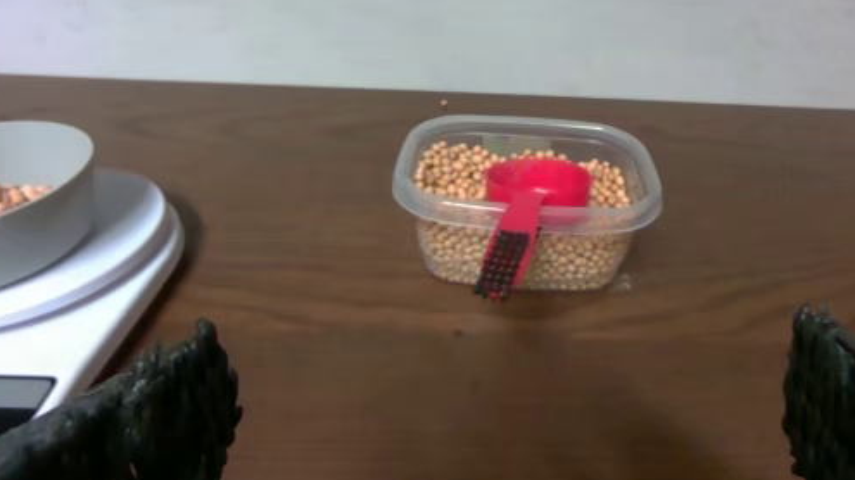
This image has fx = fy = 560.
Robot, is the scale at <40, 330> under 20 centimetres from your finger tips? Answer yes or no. No.
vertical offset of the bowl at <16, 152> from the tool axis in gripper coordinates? Down by 5.2 centimetres.
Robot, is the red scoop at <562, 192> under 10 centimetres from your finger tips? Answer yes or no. No.
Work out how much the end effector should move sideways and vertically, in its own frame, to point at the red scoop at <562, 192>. Right by 3.7 centimetres / down by 7.7 centimetres.
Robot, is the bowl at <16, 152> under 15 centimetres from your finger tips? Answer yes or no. No.
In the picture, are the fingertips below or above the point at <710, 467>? Above.
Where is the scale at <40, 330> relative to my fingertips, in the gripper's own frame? Left by 23.1 centimetres / down by 11.5 centimetres / forward by 14.9 centimetres.
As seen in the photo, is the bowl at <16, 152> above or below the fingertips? Above.
